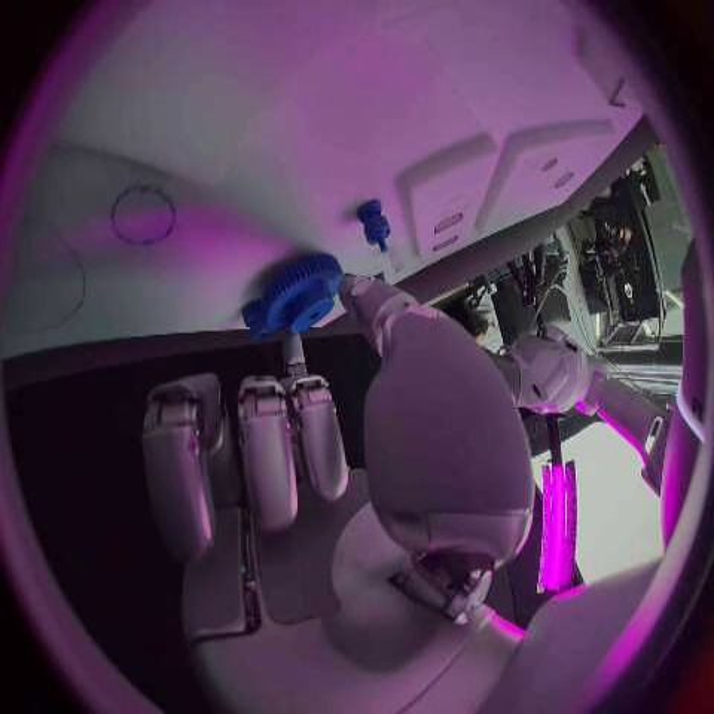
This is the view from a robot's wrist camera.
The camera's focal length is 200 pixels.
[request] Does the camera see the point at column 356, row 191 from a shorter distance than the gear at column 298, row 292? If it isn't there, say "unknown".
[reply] Yep.
